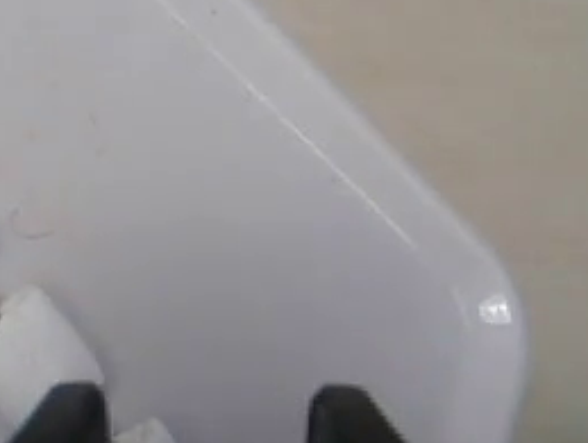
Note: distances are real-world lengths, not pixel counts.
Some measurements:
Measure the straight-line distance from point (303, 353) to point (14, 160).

3.7 inches

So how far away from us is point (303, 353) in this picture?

11.7 inches

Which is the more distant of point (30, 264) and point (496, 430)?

point (496, 430)

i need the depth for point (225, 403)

10.8 inches

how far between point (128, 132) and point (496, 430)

5.6 inches

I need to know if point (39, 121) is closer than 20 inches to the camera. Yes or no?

yes

